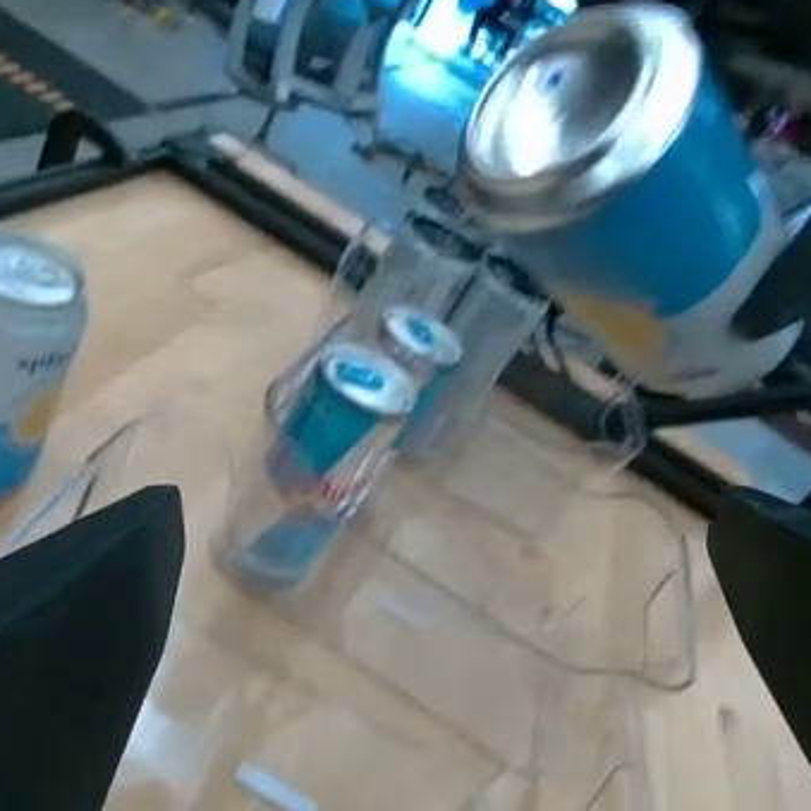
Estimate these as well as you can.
For alignment with the blue-and-white cylindrical metal can at (611, 180), the direction of travel is right.
According to the wrist camera, the blue-and-white cylindrical metal can at (611, 180) sits relative to the claw's center line at 1.6 inches up.
The approach depth from the fingertips to the blue-and-white cylindrical metal can at (611, 180) is about 3.3 inches.
